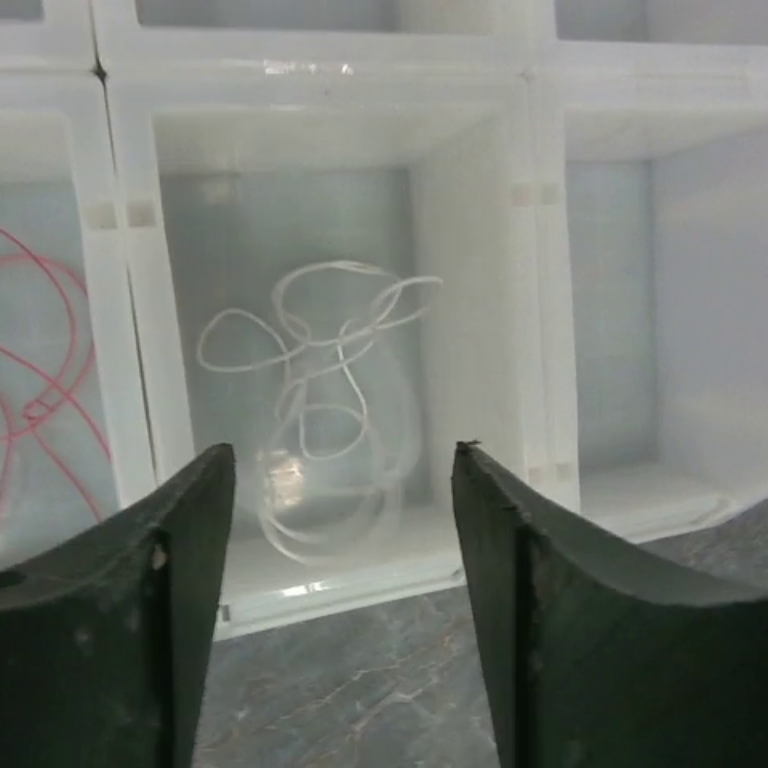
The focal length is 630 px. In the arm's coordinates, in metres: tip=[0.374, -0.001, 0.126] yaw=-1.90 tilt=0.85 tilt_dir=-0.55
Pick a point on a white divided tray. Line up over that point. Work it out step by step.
White divided tray: pixel (255, 180)
Where the gripper would land: (276, 413)
Offset right in the picture ≈ -0.008 m
Offset up in the picture ≈ 0.091 m
Picture right, in the arm's axes = (cos(yaw), sin(yaw)) = (cos(-1.90), sin(-1.90)) = (-0.323, -0.946)
Picture up, in the arm's axes = (-sin(yaw), cos(yaw)) = (0.946, -0.323)
Move = offset right × picture right + offset up × picture up = -0.008 × (-0.323, -0.946) + 0.091 × (0.946, -0.323) = (0.089, -0.022) m
New position = tip + move = (0.374, -0.001) + (0.089, -0.022) = (0.463, -0.023) m
Distance to move = √(0.089² + (-0.022)²) = 0.092 m
Lined up already (within 0.02 m)? 0.092 ≥ 0.02, so no
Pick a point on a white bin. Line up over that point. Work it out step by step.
White bin: pixel (682, 223)
Where the gripper would land: (276, 413)
Offset right in the picture ≈ 0.179 m
Offset up in the picture ≈ 0.081 m
Picture right, in the arm's axes = (cos(yaw), sin(yaw)) = (cos(-1.90), sin(-1.90)) = (-0.323, -0.946)
Picture up, in the arm's axes = (-sin(yaw), cos(yaw)) = (0.946, -0.323)
Move = offset right × picture right + offset up × picture up = 0.179 × (-0.323, -0.946) + 0.081 × (0.946, -0.323) = (0.019, -0.195) m
New position = tip + move = (0.374, -0.001) + (0.019, -0.195) = (0.393, -0.196) m
Distance to move = √(0.019² + (-0.195)²) = 0.196 m
Lined up already (within 0.02 m)? 0.196 ≥ 0.02, so no
